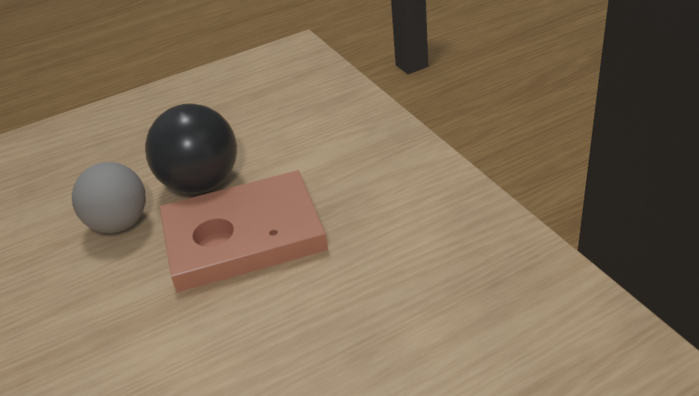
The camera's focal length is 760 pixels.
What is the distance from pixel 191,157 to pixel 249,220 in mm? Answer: Approx. 52 millimetres.
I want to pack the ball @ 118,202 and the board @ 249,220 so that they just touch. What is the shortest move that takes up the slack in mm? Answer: Approx. 9 millimetres.
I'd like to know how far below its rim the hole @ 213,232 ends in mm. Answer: Approx. 12 millimetres.
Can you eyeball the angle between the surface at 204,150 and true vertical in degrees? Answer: Approx. 27 degrees.
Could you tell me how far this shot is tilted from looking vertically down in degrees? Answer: Approx. 51 degrees.
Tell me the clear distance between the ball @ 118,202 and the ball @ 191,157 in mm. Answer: Approx. 8 millimetres.
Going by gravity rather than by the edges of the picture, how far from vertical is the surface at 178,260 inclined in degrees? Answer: Approx. 90 degrees.
